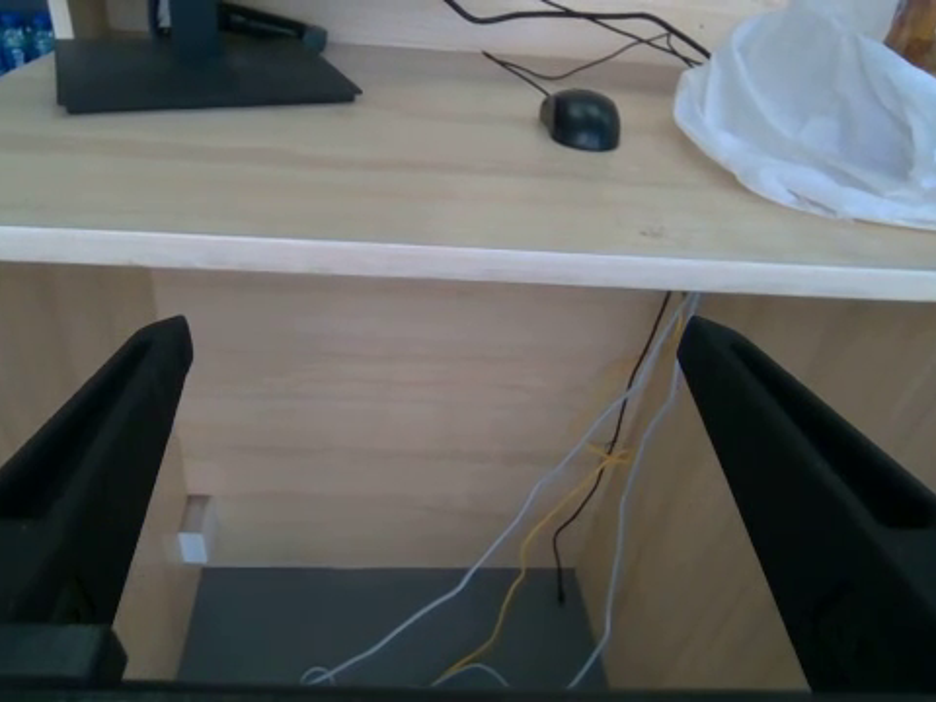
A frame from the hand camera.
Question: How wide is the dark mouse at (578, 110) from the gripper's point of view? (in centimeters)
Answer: 5.4 cm, roughly.

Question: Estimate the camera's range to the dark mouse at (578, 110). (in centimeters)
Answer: About 45.3 cm from the camera.

